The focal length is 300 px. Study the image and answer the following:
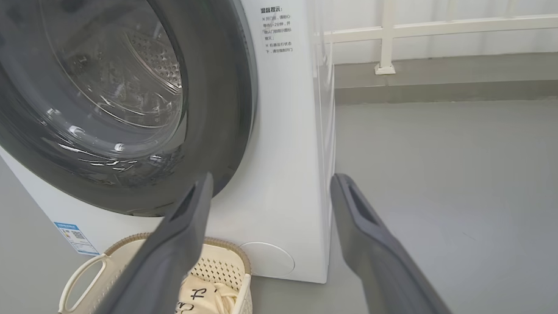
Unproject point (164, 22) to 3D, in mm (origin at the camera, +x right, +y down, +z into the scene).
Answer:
(-121, -142, 309)

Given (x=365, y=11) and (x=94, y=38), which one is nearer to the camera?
(x=94, y=38)

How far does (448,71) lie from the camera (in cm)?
113.0

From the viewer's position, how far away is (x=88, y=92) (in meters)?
0.46

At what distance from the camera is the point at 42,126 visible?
0.45 metres

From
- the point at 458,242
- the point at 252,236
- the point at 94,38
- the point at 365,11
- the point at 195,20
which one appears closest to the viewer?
the point at 195,20

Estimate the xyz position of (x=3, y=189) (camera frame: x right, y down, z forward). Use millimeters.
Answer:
(-987, 116, 1004)

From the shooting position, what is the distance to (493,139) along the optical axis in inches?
34.79

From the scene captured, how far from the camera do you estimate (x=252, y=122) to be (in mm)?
341

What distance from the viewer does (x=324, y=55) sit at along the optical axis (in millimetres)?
411

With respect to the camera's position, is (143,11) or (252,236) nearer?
(143,11)

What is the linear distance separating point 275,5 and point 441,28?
3.393 feet

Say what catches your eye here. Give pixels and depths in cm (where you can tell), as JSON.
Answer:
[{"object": "cream basket", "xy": [80, 286]}, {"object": "white washing machine", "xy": [281, 115], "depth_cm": 36.2}, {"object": "clothes", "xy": [199, 310], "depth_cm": 50.2}, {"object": "white railing", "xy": [482, 24], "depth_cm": 105.2}]

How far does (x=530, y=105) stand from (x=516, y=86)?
0.07 meters

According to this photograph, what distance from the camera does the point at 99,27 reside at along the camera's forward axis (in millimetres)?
385

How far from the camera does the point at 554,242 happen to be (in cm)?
59.6

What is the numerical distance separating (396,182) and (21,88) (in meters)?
0.80

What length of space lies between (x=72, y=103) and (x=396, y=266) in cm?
55.9
